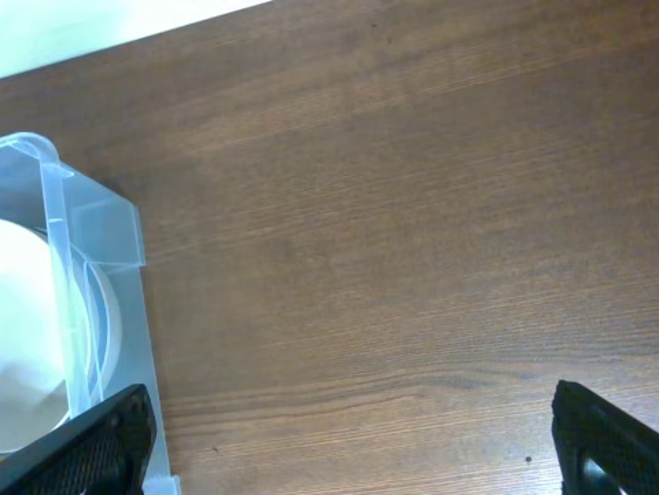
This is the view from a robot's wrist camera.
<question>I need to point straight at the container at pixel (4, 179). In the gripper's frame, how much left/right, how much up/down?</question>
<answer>289 mm to the left, then 33 mm down</answer>
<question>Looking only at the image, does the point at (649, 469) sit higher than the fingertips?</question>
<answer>no</answer>
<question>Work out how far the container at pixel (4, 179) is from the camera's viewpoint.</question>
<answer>about 374 mm</answer>
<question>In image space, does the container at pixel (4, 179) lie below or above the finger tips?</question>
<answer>above</answer>
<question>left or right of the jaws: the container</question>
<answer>left</answer>
